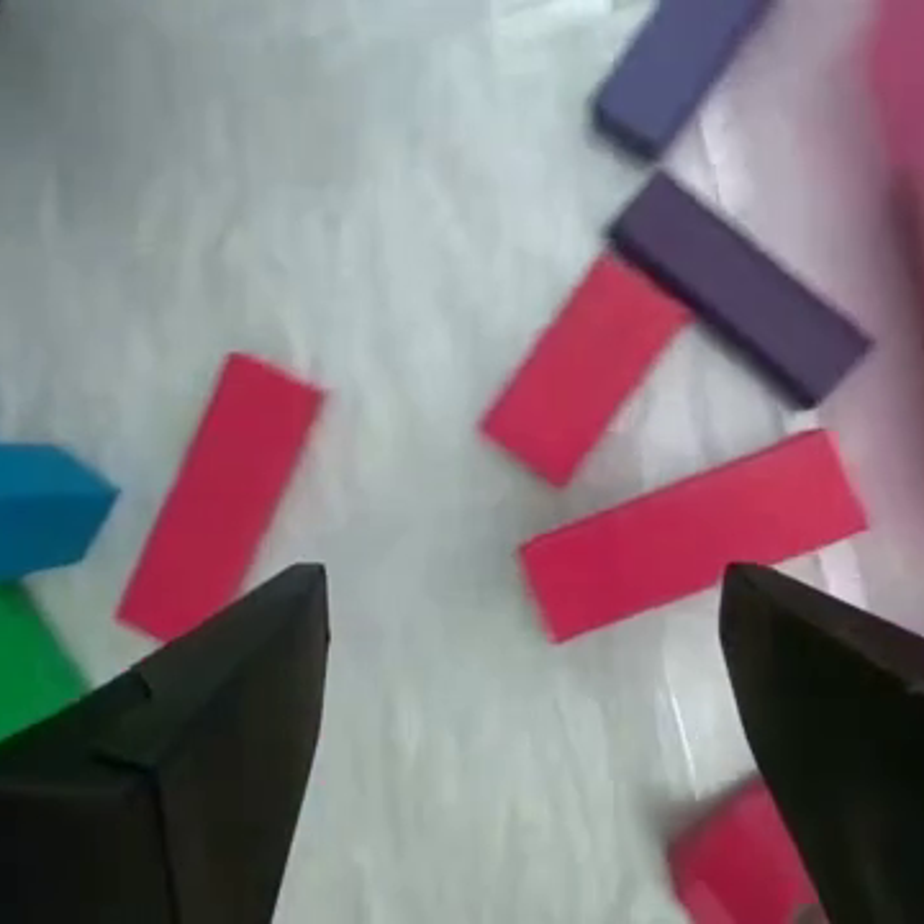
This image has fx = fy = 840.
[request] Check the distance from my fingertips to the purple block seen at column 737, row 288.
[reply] 15.0 centimetres
